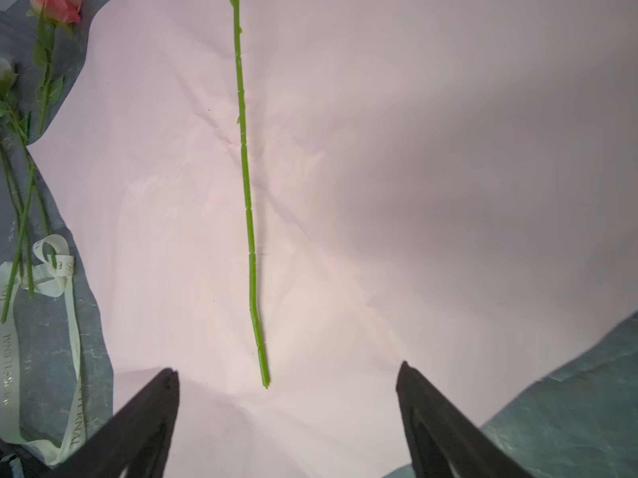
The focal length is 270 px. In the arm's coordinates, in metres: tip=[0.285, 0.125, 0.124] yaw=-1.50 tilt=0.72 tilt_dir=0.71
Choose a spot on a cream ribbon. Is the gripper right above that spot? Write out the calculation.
Cream ribbon: pixel (53, 281)
Where the gripper would land: (355, 319)
Offset right in the picture ≈ -0.420 m
Offset up in the picture ≈ 0.012 m
Picture right, in the arm's axes = (cos(yaw), sin(yaw)) = (cos(-1.50), sin(-1.50)) = (0.071, -0.997)
Picture up, in the arm's axes = (-sin(yaw), cos(yaw)) = (0.997, 0.071)
Move = offset right × picture right + offset up × picture up = -0.420 × (0.071, -0.997) + 0.012 × (0.997, 0.071) = (-0.018, 0.420) m
New position = tip + move = (0.285, 0.125) + (-0.018, 0.420) = (0.267, 0.545) m
Length of the move = √((-0.018)² + 0.420²) = 0.420 m
Lined up (within 0.02 m)? 0.420 ≥ 0.02, so no
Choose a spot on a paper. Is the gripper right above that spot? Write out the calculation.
Paper: pixel (457, 138)
Where the gripper would land: (355, 319)
Offset right in the picture ≈ 0.068 m
Offset up in the picture ≈ 0.111 m
Picture right, in the arm's axes = (cos(yaw), sin(yaw)) = (cos(-1.50), sin(-1.50)) = (0.071, -0.997)
Picture up, in the arm's axes = (-sin(yaw), cos(yaw)) = (0.997, 0.071)
Move = offset right × picture right + offset up × picture up = 0.068 × (0.071, -0.997) + 0.111 × (0.997, 0.071) = (0.115, -0.060) m
New position = tip + move = (0.285, 0.125) + (0.115, -0.060) = (0.400, 0.065) m
Length of the move = √(0.115² + (-0.060)²) = 0.130 m
Lined up (within 0.02 m)? 0.130 ≥ 0.02, so no
